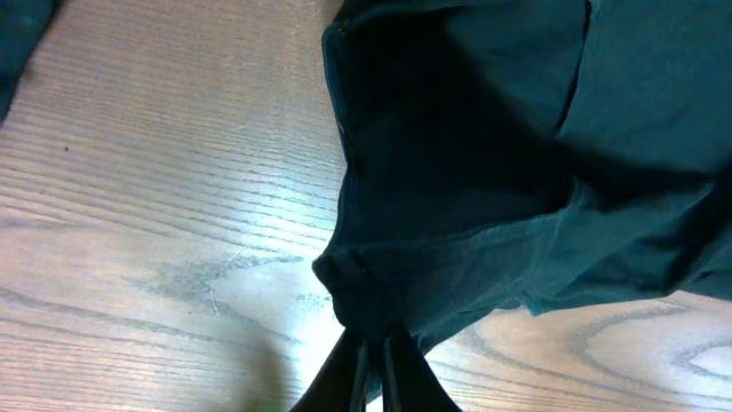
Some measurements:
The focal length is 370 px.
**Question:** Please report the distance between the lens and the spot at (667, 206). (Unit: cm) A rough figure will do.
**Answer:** 26cm

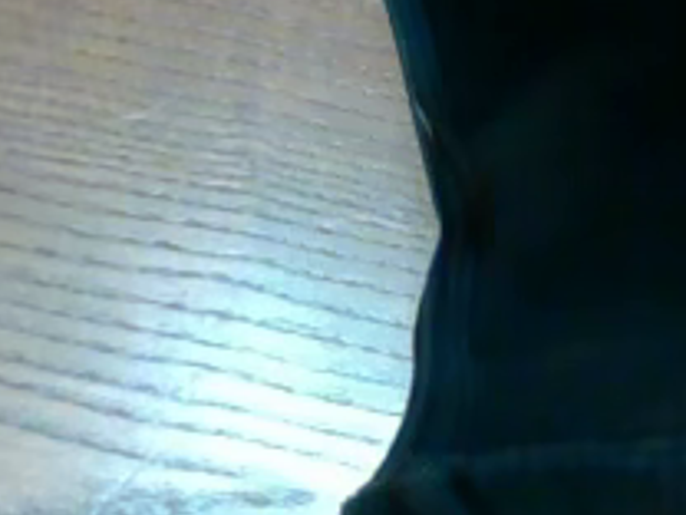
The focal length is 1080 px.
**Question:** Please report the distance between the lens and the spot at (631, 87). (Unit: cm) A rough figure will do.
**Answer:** 24cm

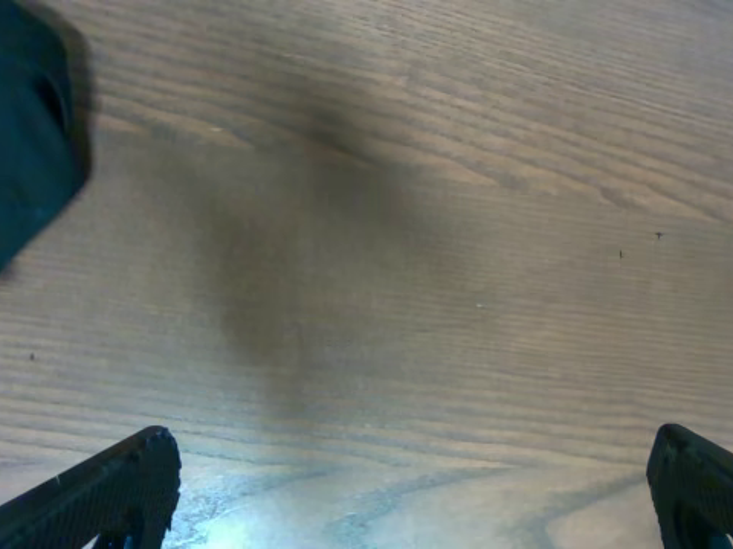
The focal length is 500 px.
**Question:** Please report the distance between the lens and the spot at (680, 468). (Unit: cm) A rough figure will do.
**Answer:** 8cm

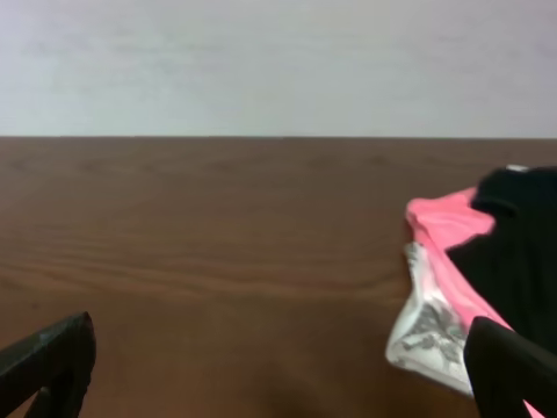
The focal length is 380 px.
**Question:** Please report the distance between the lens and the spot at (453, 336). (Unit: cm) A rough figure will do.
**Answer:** 27cm

